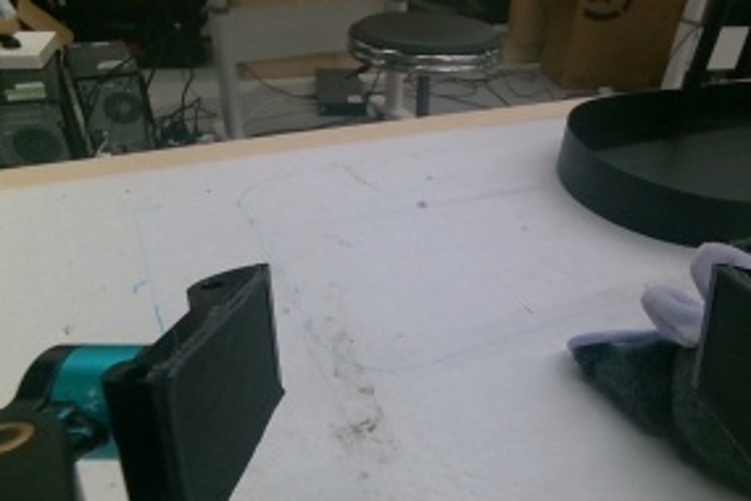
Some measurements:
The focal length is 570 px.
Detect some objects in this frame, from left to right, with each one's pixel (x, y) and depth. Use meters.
1. black computer tower: [111, 96], 1.349 m
2. round black stool: [422, 46], 1.058 m

